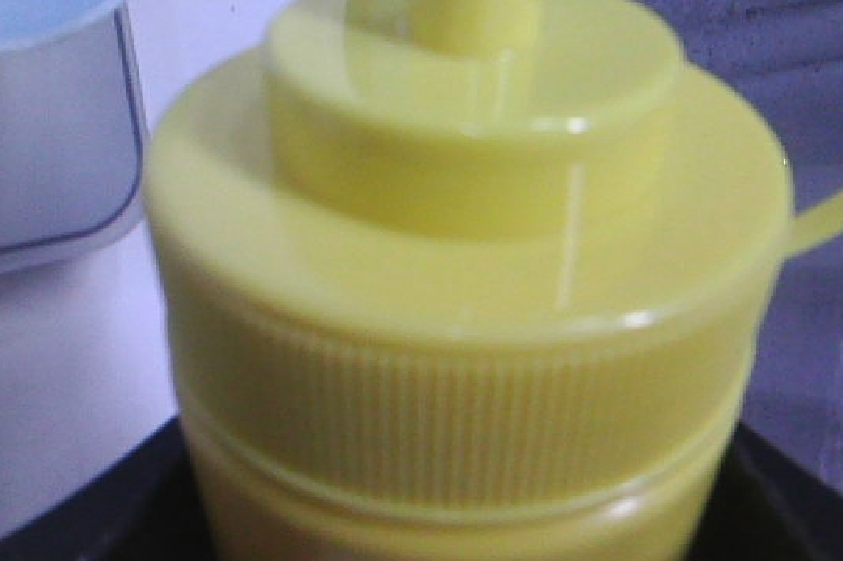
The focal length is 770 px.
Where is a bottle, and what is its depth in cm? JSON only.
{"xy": [474, 237], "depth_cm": 6.2}
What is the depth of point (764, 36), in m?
0.455
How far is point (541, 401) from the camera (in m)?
0.058
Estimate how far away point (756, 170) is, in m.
0.070
